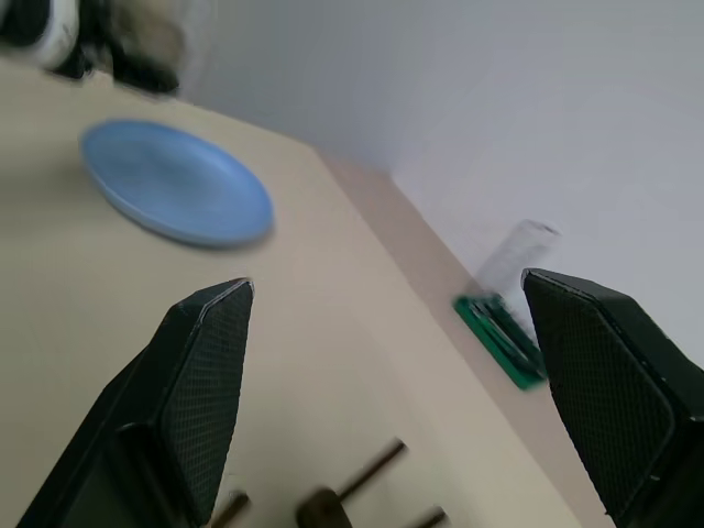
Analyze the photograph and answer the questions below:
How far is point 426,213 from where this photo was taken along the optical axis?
818 millimetres

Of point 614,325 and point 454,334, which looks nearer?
point 614,325

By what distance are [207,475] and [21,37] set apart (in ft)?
0.949

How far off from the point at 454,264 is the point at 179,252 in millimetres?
498

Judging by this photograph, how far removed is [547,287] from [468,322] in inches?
21.08

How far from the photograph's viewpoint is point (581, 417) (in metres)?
0.078

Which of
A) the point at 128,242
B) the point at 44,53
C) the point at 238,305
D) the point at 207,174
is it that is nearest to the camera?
the point at 238,305

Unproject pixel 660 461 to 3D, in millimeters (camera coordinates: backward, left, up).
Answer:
(-60, -44, -28)

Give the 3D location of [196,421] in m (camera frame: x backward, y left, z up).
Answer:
(-0.068, 0.024, -0.025)

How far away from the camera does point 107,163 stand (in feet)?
1.341

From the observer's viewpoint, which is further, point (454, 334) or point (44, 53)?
point (454, 334)

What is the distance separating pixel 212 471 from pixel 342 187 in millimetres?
688

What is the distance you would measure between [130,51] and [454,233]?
598mm

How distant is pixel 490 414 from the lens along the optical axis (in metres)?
0.468

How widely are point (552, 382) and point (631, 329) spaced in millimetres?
27

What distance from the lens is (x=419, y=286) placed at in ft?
2.035

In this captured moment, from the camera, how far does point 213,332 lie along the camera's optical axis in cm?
7.6

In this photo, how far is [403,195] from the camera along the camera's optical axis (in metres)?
0.862

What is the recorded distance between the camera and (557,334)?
87 millimetres

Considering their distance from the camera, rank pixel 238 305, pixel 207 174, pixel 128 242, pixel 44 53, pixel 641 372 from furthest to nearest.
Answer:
pixel 207 174, pixel 128 242, pixel 44 53, pixel 238 305, pixel 641 372

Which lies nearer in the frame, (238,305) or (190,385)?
(190,385)

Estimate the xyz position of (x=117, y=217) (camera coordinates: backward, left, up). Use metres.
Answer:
(-0.375, 0.200, 0.041)

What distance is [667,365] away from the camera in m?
0.062
